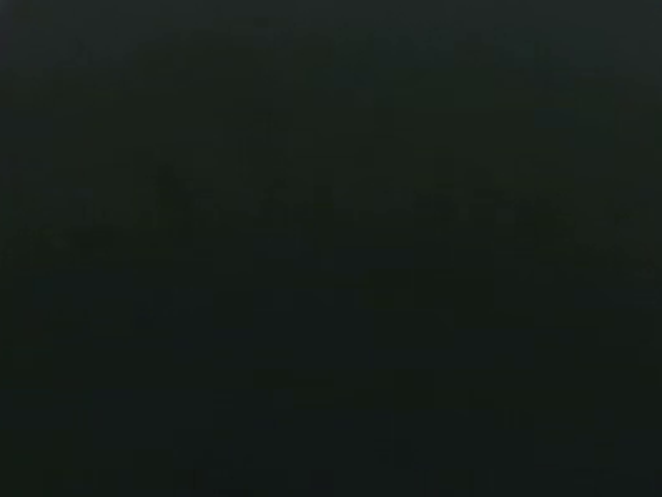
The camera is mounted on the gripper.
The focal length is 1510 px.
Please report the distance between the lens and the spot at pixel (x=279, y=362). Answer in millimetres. Roughly 366 mm from the viewpoint.
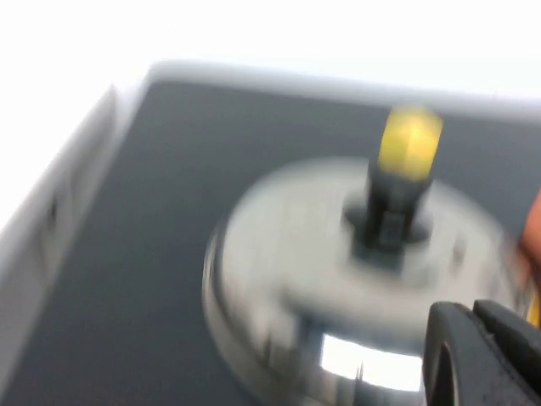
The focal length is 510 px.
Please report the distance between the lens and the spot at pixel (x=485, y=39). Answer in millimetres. Roughly 677 mm from the viewpoint.
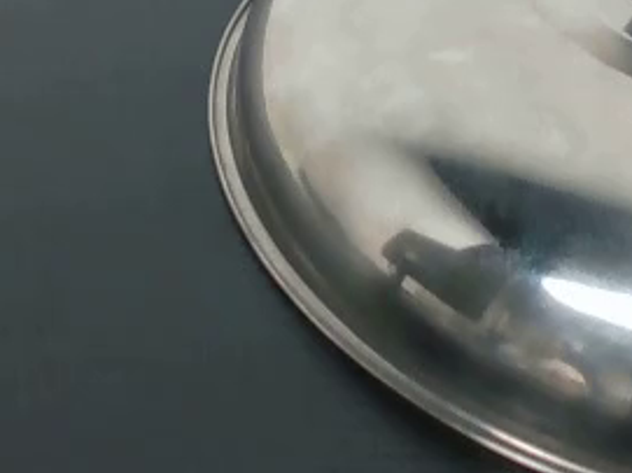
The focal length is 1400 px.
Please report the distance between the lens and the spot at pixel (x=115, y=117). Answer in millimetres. Roughly 334 mm from the viewpoint.
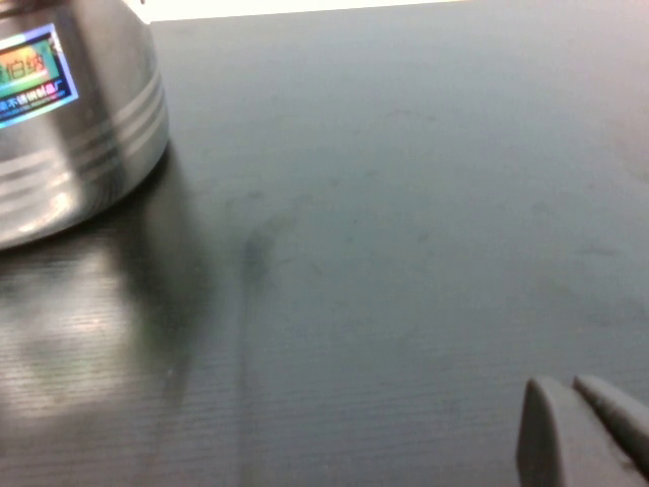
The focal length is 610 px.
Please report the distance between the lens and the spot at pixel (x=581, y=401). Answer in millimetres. Roughly 110 mm from the viewpoint.
